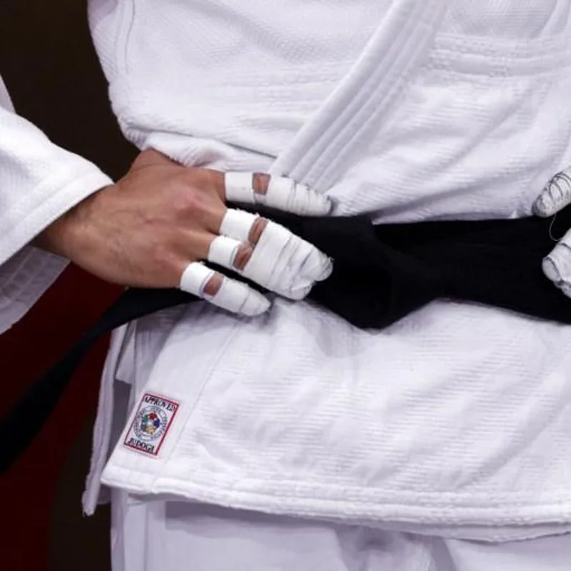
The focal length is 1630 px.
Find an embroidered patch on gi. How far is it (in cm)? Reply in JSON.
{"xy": [150, 424], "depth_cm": 113.5}
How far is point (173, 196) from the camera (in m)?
1.14
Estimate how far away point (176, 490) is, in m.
1.11
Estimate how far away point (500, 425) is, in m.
1.16
